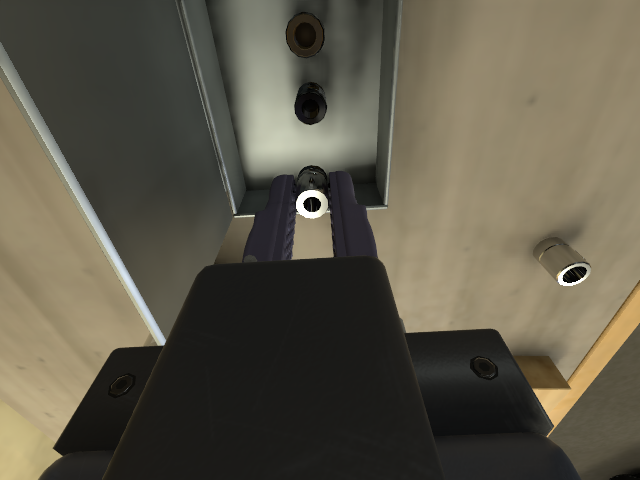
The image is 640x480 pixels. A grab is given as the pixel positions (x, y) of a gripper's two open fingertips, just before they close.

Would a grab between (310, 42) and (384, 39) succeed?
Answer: No

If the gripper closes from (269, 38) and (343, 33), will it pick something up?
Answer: Yes

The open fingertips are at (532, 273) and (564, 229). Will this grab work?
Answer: Yes

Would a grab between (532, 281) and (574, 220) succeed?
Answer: Yes

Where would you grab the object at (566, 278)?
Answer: [[526, 270], [581, 234]]

